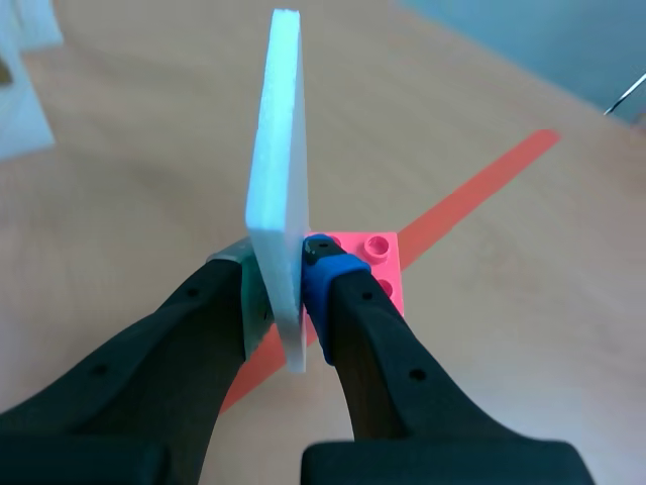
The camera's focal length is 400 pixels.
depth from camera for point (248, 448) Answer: 17.0 cm
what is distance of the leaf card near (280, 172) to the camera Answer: 8.1 cm
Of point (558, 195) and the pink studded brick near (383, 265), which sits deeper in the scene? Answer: point (558, 195)
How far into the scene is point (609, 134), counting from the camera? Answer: 39.9 cm
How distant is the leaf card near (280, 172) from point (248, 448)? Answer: 14.0 cm
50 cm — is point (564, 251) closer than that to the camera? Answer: yep
